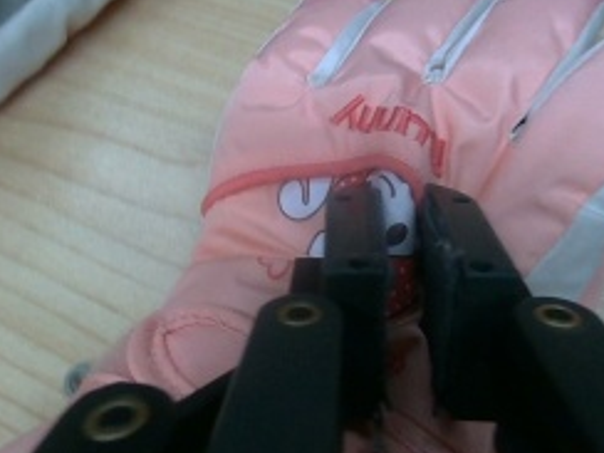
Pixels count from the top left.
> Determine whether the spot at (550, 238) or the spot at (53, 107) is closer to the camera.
spot at (550, 238)
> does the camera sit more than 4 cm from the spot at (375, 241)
Yes
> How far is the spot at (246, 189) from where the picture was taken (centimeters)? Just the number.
11.5
